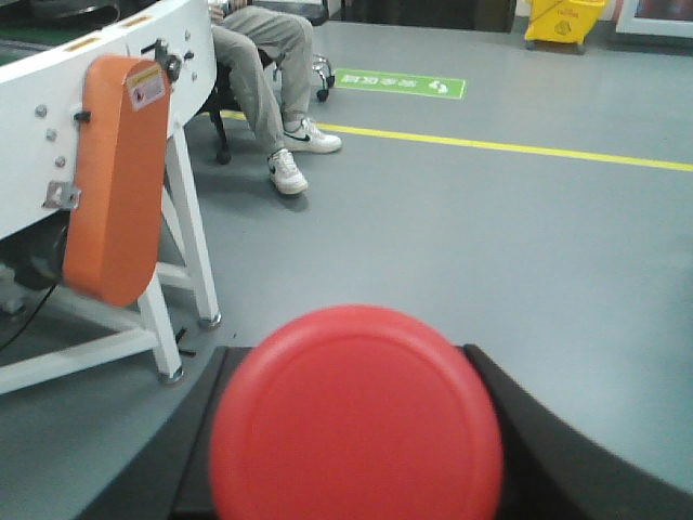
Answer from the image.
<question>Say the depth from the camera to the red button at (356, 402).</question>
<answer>7.6cm</answer>
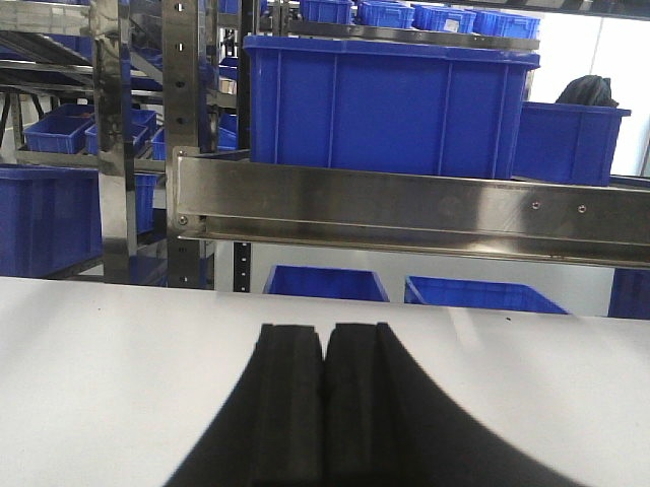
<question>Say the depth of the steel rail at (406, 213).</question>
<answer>62.6cm</answer>
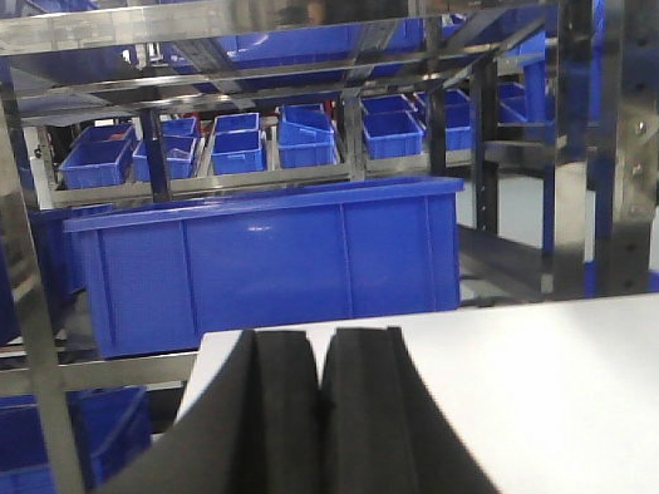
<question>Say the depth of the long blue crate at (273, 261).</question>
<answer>73.3cm</answer>
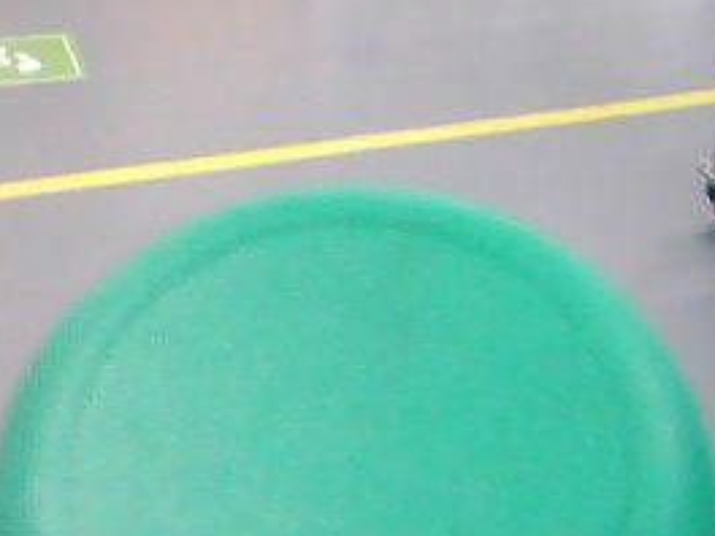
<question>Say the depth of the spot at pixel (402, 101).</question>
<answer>280.7cm</answer>
